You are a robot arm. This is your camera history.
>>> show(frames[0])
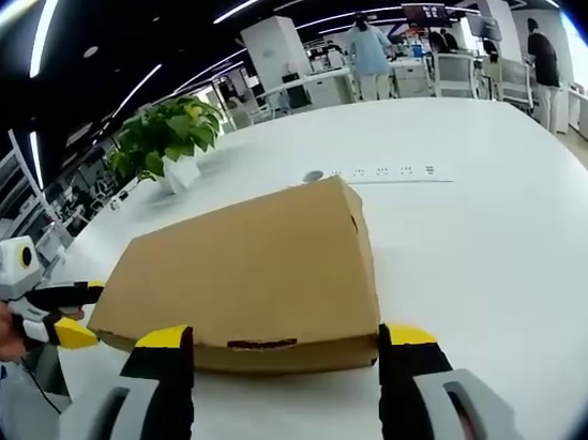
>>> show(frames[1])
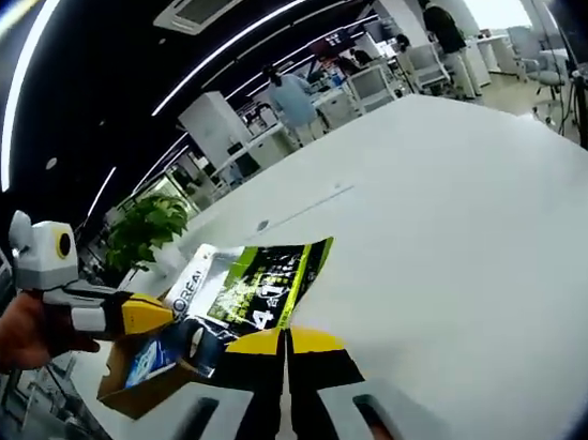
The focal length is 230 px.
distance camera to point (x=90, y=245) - 4288 mm
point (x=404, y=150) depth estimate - 451 mm
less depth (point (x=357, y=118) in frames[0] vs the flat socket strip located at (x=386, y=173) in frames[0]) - The flat socket strip located at (x=386, y=173) in frames[0]
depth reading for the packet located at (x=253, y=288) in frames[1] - 164 mm
